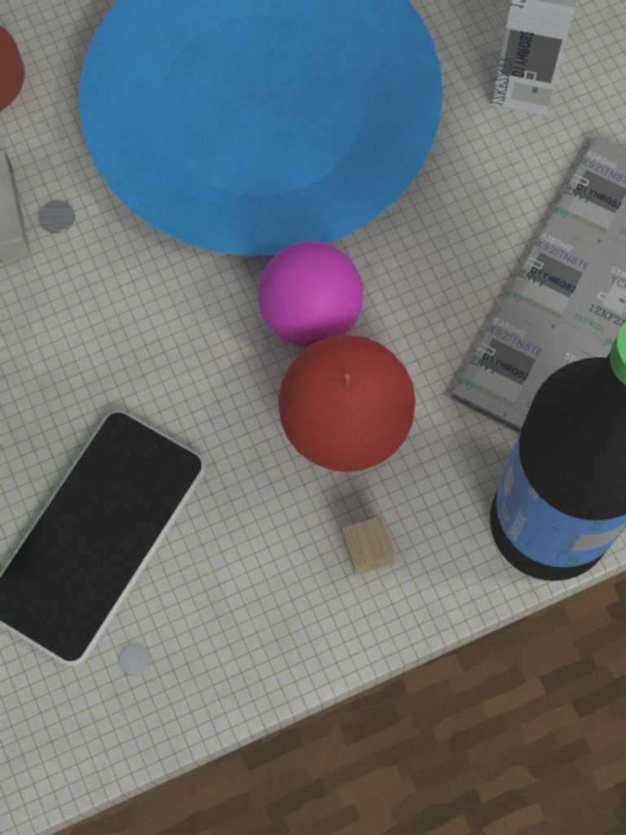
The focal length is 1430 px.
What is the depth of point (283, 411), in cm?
85.4
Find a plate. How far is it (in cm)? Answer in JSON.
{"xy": [260, 115], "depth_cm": 97.3}
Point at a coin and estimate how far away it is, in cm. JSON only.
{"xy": [134, 660], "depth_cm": 85.9}
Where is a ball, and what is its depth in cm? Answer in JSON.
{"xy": [310, 293], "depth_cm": 86.6}
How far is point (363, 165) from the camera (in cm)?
95.4
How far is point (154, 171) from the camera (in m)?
0.95
